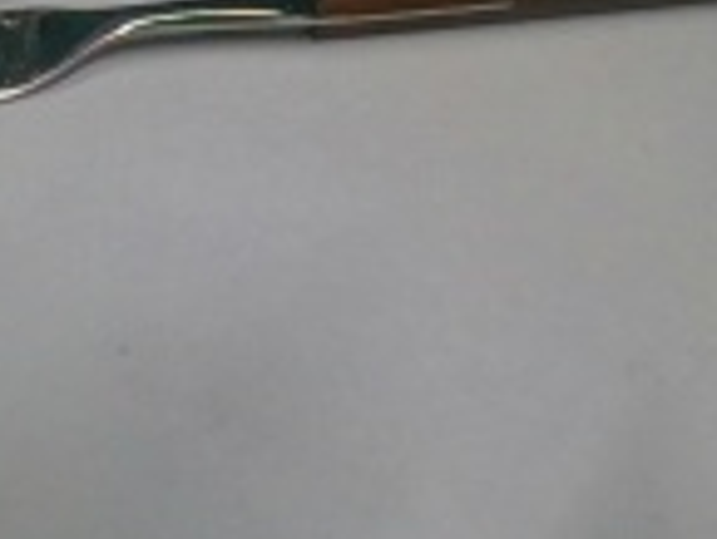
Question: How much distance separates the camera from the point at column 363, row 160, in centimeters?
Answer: 18.6

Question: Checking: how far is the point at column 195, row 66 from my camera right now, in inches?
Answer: 7.7

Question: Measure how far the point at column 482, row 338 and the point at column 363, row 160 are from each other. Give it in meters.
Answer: 0.041

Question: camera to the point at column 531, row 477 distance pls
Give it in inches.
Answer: 5.8

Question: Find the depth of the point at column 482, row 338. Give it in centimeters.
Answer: 16.3

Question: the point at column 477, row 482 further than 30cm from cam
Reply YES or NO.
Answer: NO

